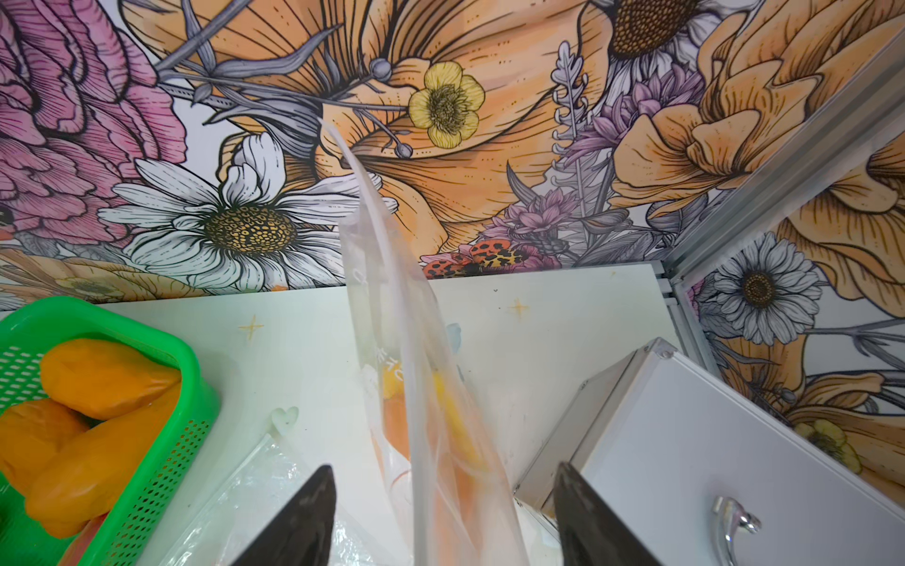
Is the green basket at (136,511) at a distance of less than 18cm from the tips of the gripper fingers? no
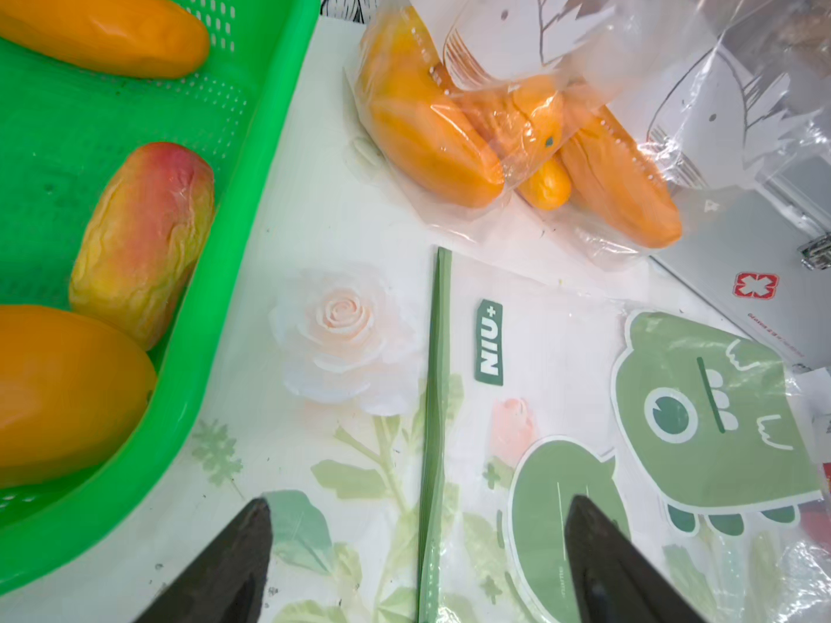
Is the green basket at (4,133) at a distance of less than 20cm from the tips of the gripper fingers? no
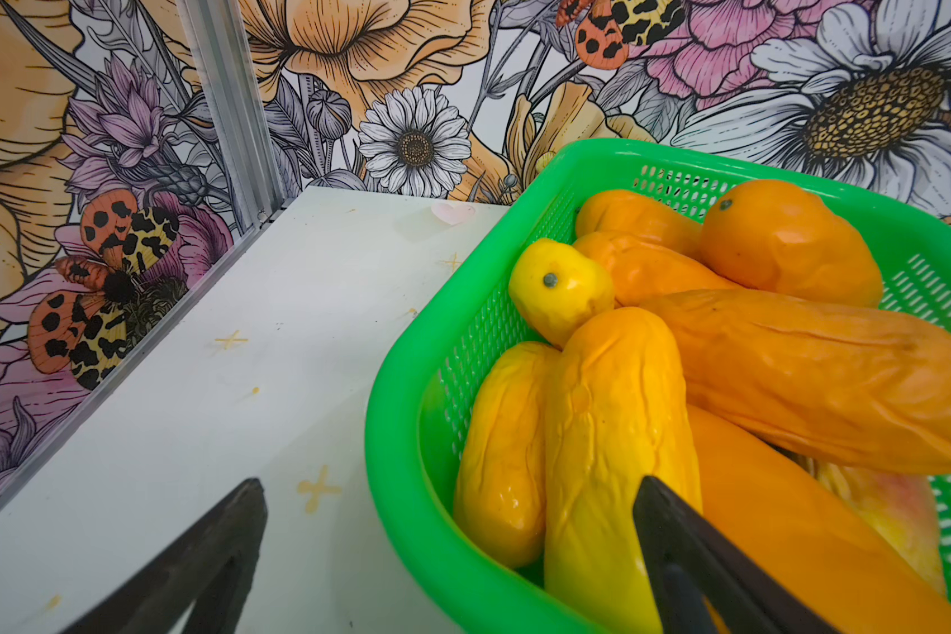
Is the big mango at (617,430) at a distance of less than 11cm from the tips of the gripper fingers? yes
